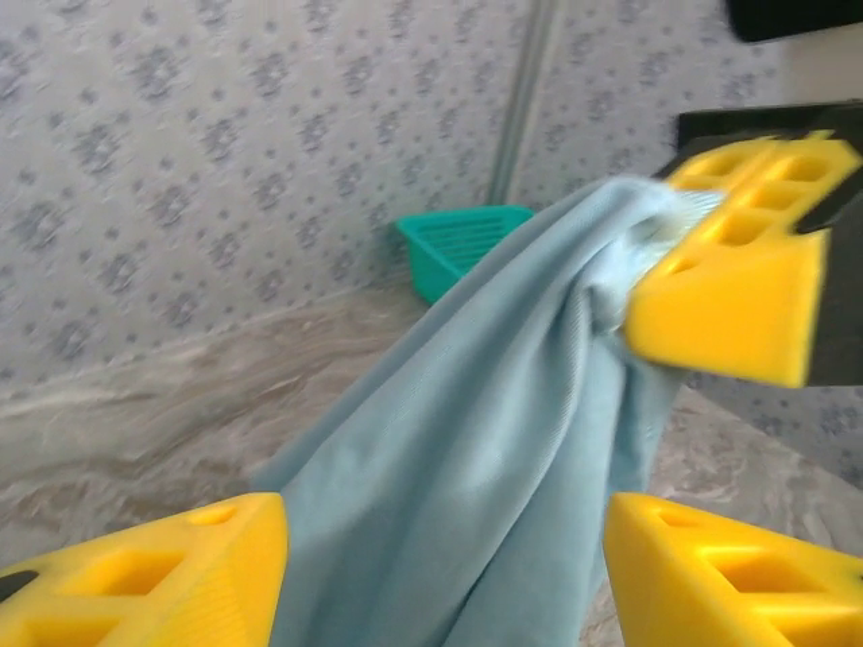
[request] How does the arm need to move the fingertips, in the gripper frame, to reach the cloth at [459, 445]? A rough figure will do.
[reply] 0.00 m right, 0.00 m up, 0.02 m forward.
